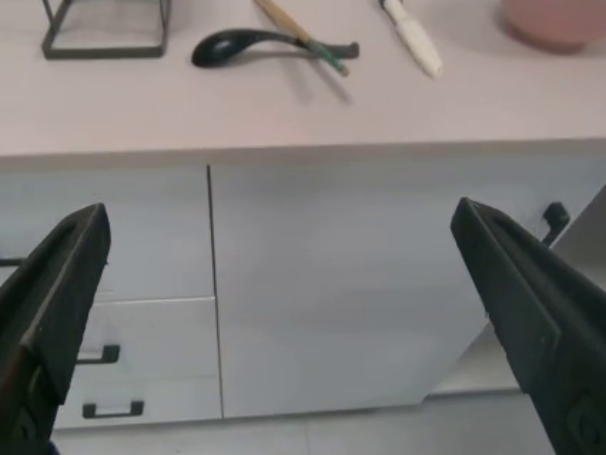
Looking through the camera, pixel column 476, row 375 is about 97 cm away.
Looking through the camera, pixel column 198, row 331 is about 60 cm away.
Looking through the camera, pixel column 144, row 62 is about 42 cm away.
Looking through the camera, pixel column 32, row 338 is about 8 cm away.
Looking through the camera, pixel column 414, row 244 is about 52 cm away.
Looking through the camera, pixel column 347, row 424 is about 99 cm away.
